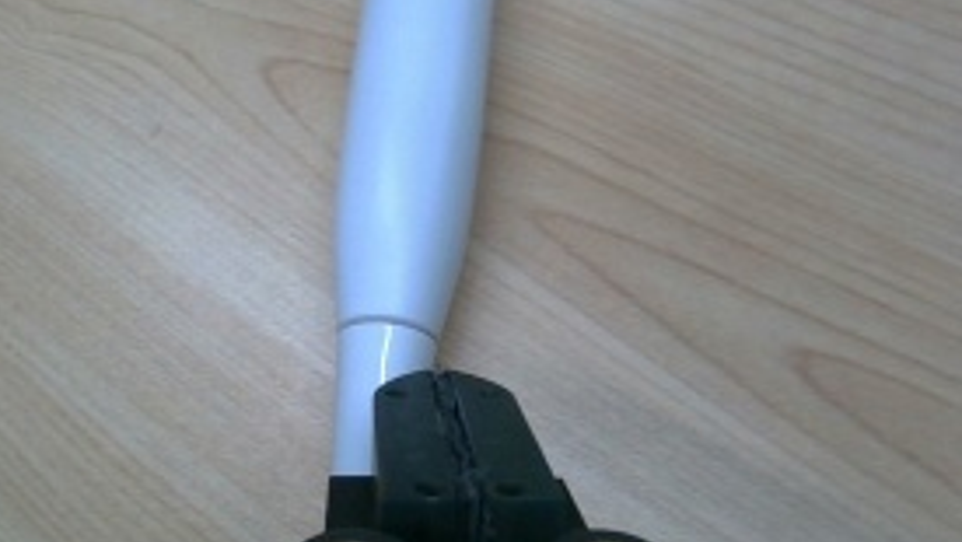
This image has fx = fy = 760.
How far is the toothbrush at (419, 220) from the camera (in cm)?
13.4
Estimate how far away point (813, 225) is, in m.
0.131
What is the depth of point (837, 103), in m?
0.139
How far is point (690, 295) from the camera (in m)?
0.130
